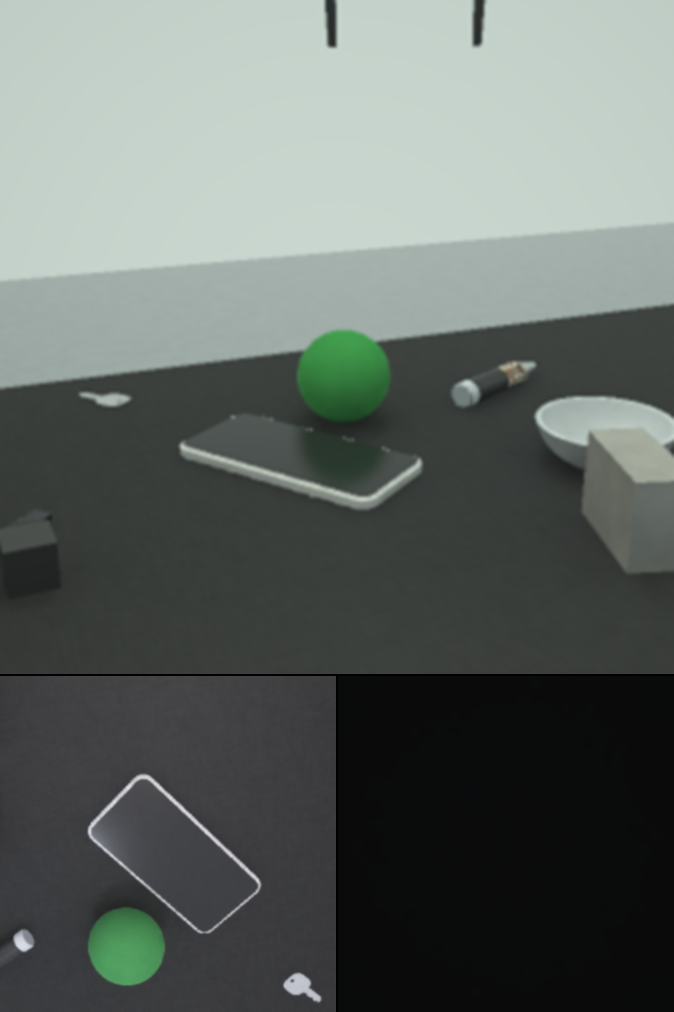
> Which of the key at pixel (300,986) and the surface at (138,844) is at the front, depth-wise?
It's the surface at (138,844).
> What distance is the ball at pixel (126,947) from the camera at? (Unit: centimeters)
37.2 cm.
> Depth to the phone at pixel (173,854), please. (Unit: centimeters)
It's about 40.7 cm away.
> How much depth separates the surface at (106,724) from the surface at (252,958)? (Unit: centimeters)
Around 9.1 cm, I think.
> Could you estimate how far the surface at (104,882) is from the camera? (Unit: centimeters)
Roughly 41.9 cm from the viewpoint.
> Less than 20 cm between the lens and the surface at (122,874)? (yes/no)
no
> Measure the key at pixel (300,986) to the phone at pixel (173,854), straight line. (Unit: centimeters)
Roughly 19.1 cm.
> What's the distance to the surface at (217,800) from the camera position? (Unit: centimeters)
Estimated at 40.4 cm.
